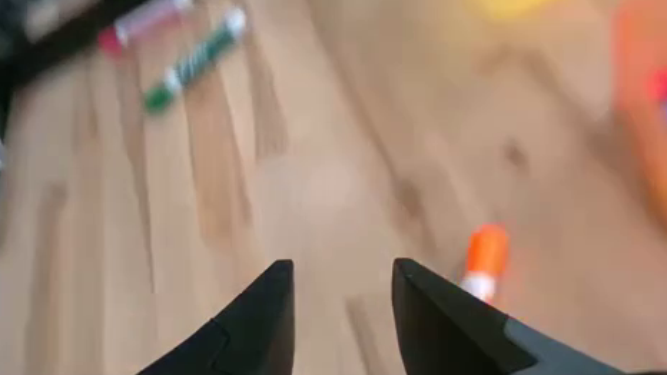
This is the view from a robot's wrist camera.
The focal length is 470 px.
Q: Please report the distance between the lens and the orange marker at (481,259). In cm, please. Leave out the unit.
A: 25.1
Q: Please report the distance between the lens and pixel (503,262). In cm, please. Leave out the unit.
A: 25.3
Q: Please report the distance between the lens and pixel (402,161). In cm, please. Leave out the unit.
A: 30.9
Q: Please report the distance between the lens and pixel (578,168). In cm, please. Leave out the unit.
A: 26.6
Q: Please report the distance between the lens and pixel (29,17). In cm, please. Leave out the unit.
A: 65.6
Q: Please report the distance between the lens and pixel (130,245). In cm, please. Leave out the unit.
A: 35.8
